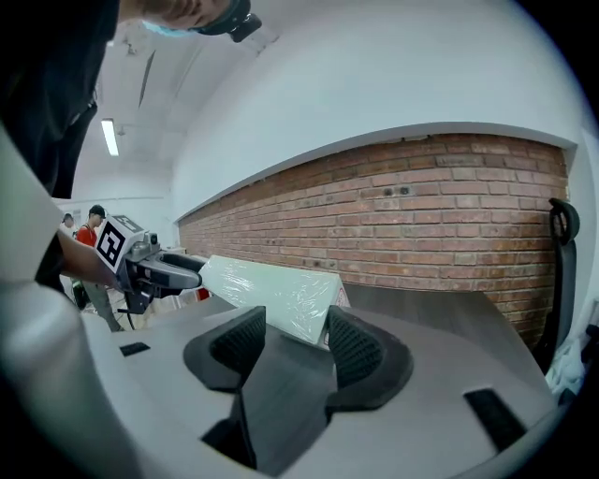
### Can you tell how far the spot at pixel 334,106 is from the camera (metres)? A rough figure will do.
0.50

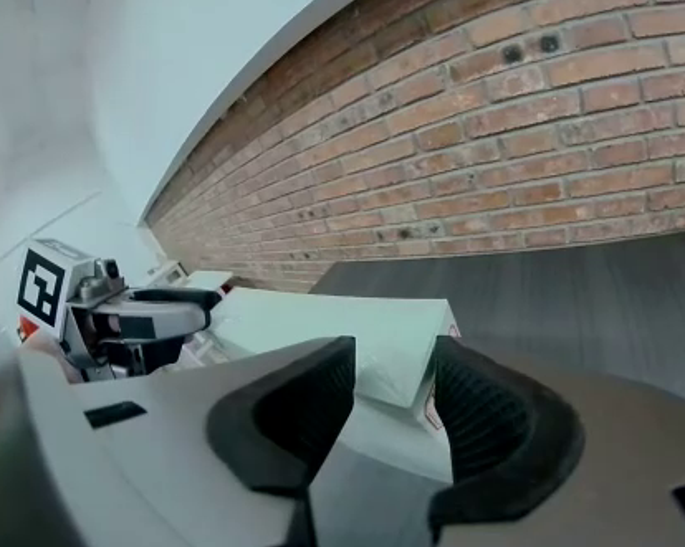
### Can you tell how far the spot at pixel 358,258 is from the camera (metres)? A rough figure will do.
0.90

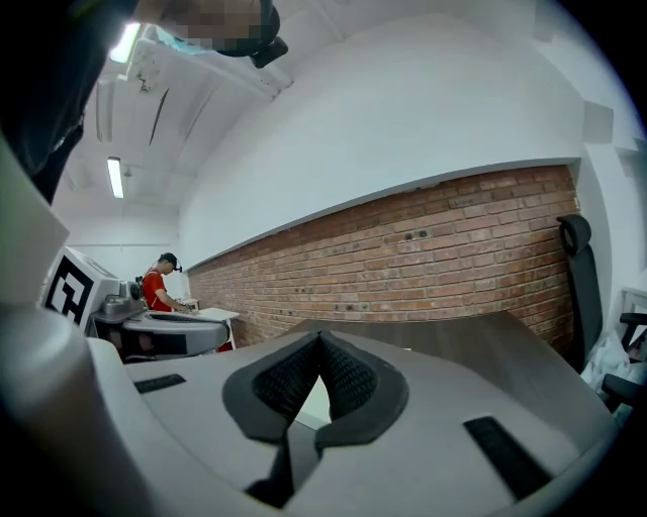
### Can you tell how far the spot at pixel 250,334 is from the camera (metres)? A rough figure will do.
1.51

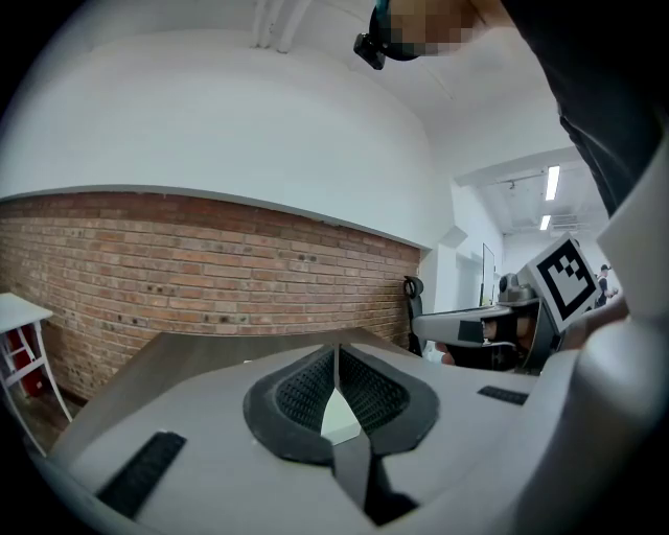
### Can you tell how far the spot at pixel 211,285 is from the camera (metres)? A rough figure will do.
0.65

